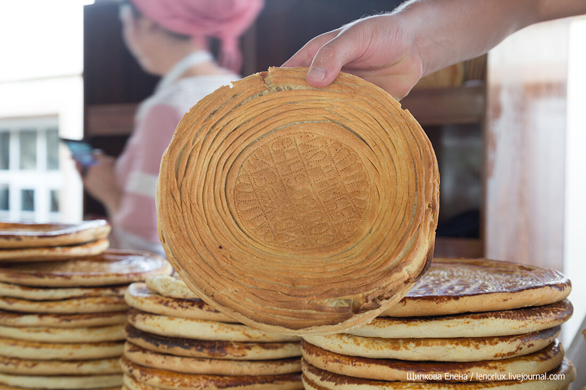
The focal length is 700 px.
the round flatbread seen at (299, 201) est. width: 9.8in
longest side of the pale flatbread seen at (431, 368): 9.5in
